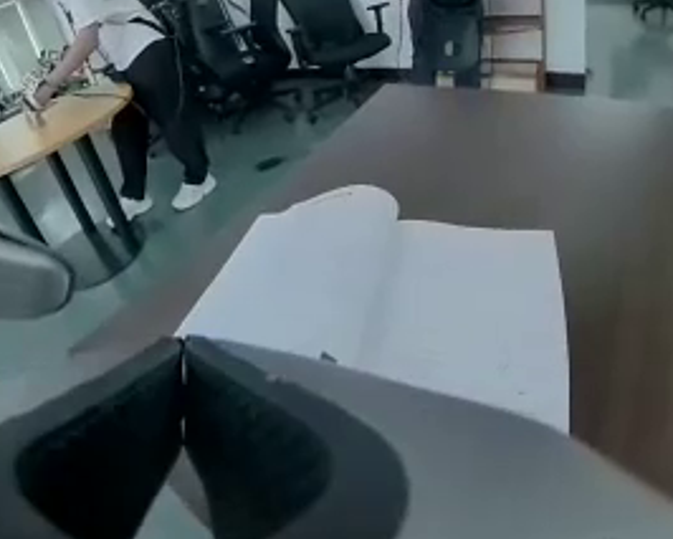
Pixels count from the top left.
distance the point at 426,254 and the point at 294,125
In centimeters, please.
231.8

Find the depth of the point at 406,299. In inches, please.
16.0

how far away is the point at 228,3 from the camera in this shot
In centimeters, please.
252.8

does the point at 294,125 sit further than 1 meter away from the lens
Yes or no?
yes

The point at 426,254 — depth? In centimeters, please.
44.7

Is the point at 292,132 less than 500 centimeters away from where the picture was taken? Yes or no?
yes

